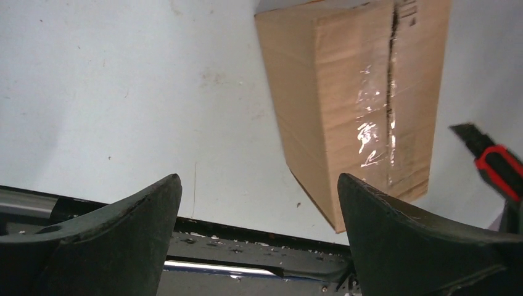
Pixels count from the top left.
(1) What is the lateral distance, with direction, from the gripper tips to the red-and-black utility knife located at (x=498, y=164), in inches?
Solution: Right: 8.6in.
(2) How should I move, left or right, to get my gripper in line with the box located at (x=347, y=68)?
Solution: Right.
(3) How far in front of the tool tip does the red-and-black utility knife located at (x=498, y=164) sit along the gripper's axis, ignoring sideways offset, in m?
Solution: ~0.059m.
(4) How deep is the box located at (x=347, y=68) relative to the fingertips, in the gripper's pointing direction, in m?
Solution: ~0.061m.
